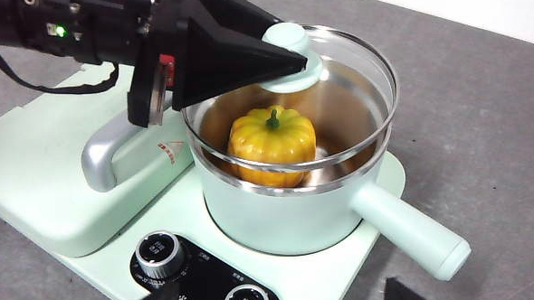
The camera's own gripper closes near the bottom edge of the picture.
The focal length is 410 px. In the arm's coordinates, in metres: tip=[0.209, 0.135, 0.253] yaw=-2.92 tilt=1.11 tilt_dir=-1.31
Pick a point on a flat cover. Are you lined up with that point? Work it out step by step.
Flat cover: pixel (36, 179)
Where the gripper would land if lowered straight down: below the image
Offset right in the image ~ -0.213 m
Offset up in the image ~ 0.178 m
Image right, in the arm's axes = (cos(yaw), sin(yaw)) = (cos(-2.92), sin(-2.92)) = (-0.976, -0.220)
Image up, in the arm's axes = (-sin(yaw), cos(yaw)) = (0.220, -0.976)
Move = offset right * image right + offset up * image up = -0.213 * (-0.976, -0.220) + 0.178 * (0.220, -0.976) = (0.247, -0.127) m
Goal = tip + move = (0.209, 0.135) + (0.247, -0.127) = (0.456, 0.008) m
Distance to move = sqrt(0.247**2 + (-0.127)**2) = 0.278 m
Lined up (within 0.02 m)? 0.278 >= 0.02, so no
